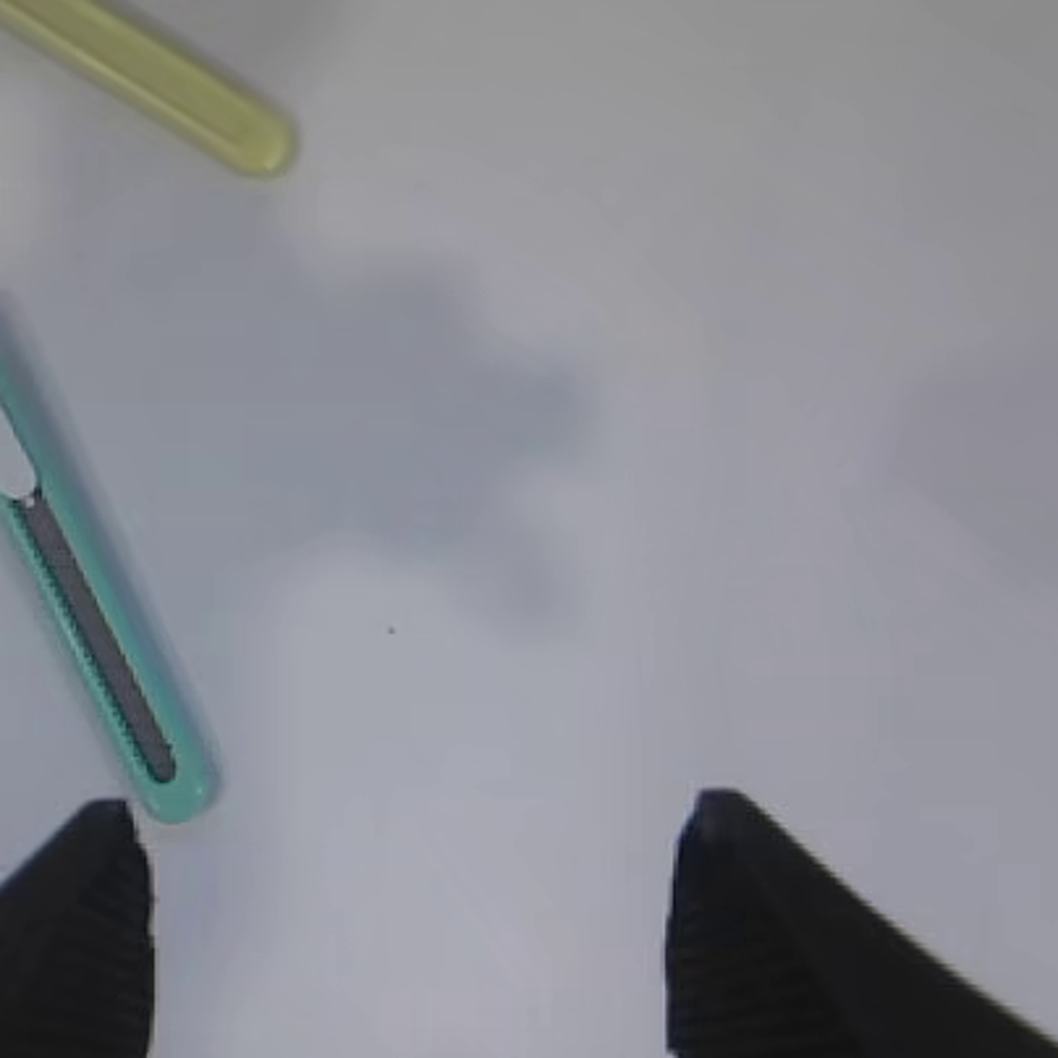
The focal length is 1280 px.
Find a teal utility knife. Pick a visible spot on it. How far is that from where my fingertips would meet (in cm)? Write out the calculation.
Where the fingertips would meet: pixel (402, 830), depth ≈ 12.1 cm
Teal utility knife: pixel (6, 436), depth ≈ 28.7 cm
Ahead = object depth - fingertip depth = 28.7 - 12.1 = 16.6 cm
Right of the fingertips ≈ -9.0 cm
Down from the fingertips ≈ -5.3 cm
Total distance = sqrt(ahead^2 + right^2 + down^2) = sqrt(16.6^2 + (-9.0)^2 + (-5.3)^2) = 19.6 cm
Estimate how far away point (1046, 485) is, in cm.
30.7
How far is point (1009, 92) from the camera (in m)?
0.31
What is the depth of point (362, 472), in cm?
30.2
